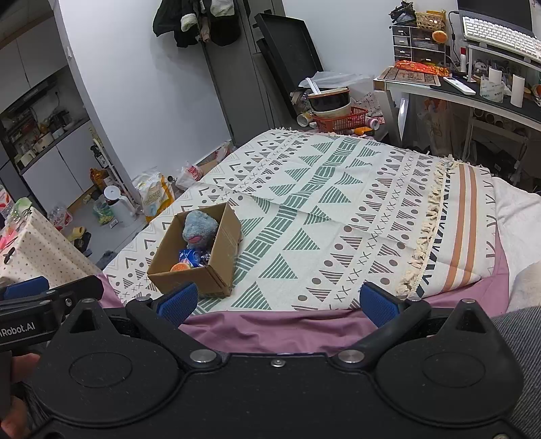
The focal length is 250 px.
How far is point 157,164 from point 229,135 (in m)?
0.69

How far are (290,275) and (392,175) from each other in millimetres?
384

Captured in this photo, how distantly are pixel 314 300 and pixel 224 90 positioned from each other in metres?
1.77

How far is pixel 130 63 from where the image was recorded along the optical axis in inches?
44.51

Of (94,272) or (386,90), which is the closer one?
(386,90)

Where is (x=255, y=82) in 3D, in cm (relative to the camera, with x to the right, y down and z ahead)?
(-14.9, -92.3, 148.8)

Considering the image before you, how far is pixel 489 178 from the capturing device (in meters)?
0.52

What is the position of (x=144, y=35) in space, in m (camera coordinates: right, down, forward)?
(-0.846, -1.188, 1.105)

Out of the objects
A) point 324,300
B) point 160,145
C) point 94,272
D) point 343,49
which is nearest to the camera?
point 324,300

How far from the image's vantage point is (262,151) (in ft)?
2.92

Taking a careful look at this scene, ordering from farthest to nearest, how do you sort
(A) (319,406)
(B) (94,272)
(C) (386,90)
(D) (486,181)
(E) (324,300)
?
(B) (94,272)
(C) (386,90)
(D) (486,181)
(E) (324,300)
(A) (319,406)

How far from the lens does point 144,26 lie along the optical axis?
1.06 meters

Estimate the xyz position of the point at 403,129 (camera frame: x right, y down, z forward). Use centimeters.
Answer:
(56.0, -41.1, 97.1)

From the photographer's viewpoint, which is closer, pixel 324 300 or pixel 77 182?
pixel 324 300

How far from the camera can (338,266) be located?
480 mm

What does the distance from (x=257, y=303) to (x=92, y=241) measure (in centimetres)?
176.4

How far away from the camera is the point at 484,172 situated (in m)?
0.55

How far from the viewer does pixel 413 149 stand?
1047mm

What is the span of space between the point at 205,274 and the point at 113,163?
1.54m

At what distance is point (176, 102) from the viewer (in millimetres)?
1508

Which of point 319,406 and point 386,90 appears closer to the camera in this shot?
point 319,406

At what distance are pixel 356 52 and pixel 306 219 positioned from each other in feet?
3.12

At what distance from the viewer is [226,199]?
724mm
